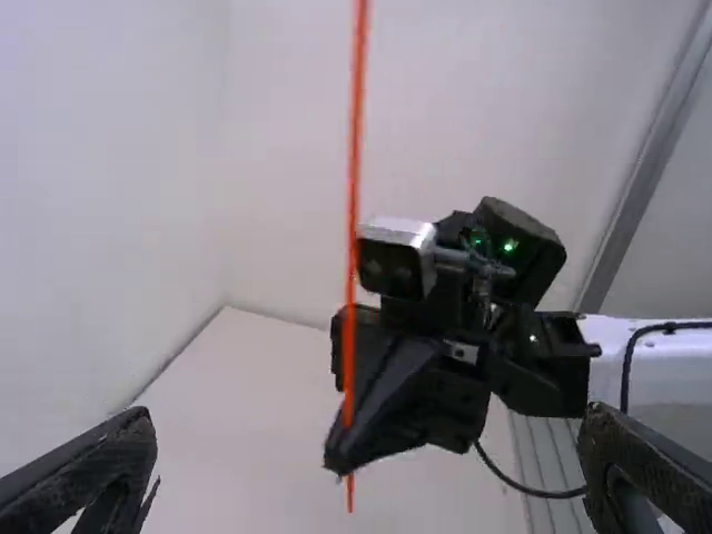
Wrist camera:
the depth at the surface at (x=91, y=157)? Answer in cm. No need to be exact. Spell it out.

Fifty-six centimetres.

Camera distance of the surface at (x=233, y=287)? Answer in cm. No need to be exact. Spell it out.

One hundred four centimetres.

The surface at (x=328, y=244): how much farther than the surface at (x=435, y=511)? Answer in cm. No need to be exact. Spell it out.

Twenty-nine centimetres.

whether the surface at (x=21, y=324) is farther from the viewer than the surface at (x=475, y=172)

No.

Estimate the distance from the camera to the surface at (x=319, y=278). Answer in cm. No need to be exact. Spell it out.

Ninety-nine centimetres.

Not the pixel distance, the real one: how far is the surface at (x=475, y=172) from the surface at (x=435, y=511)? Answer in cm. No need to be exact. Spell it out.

Fifty-nine centimetres.

